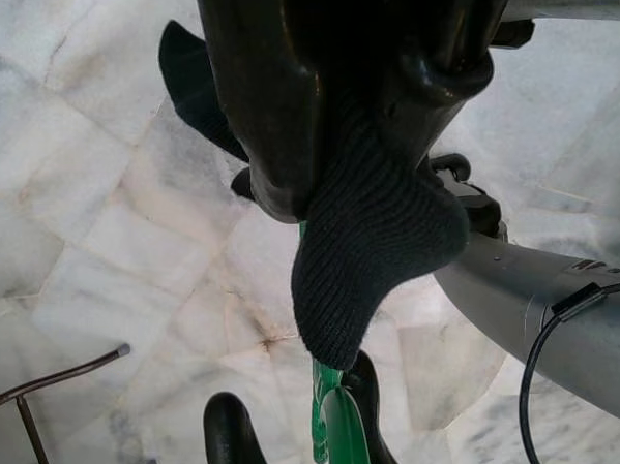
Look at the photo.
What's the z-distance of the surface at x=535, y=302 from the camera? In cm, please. about 29.1 cm
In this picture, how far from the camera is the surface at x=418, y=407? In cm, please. about 103.3 cm
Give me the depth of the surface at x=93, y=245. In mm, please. about 877 mm
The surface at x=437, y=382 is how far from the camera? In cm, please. about 100.3 cm
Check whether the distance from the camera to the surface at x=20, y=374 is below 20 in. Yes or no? no
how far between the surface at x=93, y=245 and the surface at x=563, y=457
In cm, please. about 131.1 cm
